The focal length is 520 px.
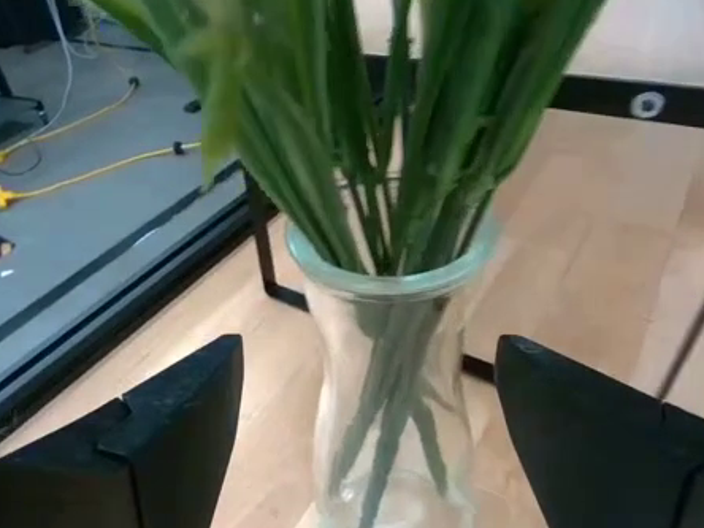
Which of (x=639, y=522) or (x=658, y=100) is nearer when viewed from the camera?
(x=639, y=522)

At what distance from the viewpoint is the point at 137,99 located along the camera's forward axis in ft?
9.475

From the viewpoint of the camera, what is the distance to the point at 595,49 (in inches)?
6.80

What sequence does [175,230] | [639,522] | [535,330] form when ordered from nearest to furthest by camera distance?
[639,522] → [535,330] → [175,230]

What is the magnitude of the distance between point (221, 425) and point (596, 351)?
0.231 m

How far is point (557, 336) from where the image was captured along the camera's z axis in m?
0.275

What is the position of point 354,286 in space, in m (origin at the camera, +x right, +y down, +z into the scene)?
(0.000, 0.004, 0.101)

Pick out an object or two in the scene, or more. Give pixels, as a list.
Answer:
- glass vase [390,376]

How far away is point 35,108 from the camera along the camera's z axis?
2729mm

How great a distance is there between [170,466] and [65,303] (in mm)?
1728

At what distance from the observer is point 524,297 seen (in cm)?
30.0

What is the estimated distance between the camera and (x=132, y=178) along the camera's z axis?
215.2 cm

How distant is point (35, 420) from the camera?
24.3cm

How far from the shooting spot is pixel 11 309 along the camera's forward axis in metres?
1.539

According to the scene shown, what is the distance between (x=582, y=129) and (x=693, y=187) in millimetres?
108

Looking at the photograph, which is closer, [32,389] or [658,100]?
[658,100]

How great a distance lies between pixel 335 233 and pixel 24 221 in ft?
7.407

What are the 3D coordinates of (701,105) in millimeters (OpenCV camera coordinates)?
(96, -44, 151)
